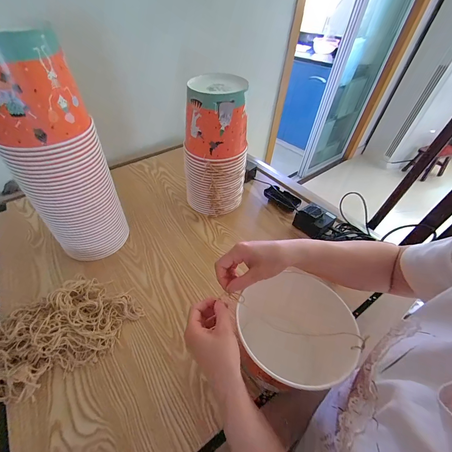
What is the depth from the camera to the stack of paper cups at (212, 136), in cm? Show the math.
Edge pixels: (216, 73), (214, 216)
Real span parallel to the image plane ≈ 35.8 cm
Span in pixels = sqrt((216 - 214)^2 + (216 - 73)^2) = 143 px
Focal length ≈ 230 px
Depth = focal length * real span / span in pixels = 230 * 35.8 / 143 = 57.6 cm
